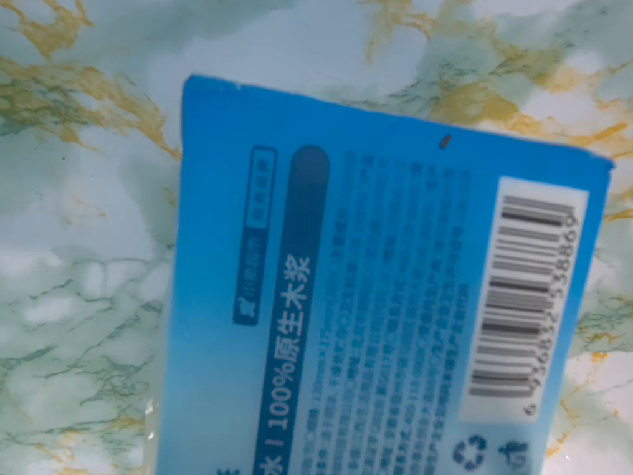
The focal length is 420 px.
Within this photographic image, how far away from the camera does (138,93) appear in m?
0.138

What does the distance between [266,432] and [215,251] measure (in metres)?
0.034

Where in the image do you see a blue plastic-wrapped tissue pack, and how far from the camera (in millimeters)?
(370, 335), 79 millimeters

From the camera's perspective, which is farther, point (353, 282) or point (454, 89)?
point (454, 89)

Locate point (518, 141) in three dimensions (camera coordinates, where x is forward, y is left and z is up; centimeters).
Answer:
(7.9, -3.7, 1.6)

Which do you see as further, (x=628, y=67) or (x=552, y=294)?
(x=628, y=67)

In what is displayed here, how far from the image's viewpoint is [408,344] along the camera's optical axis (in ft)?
0.263

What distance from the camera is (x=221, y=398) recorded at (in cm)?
7.7

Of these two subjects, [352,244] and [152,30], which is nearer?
[352,244]

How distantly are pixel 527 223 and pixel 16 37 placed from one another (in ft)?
0.506

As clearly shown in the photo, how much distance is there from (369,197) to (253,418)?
0.146 ft

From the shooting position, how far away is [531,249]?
82mm

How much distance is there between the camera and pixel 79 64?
0.135 m

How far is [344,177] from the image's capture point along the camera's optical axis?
0.248 ft

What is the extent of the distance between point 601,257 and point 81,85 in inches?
7.49

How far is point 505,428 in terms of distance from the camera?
0.278 ft

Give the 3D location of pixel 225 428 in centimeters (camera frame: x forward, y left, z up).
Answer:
(7.7, 1.7, -3.4)

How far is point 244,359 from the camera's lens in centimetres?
7.6
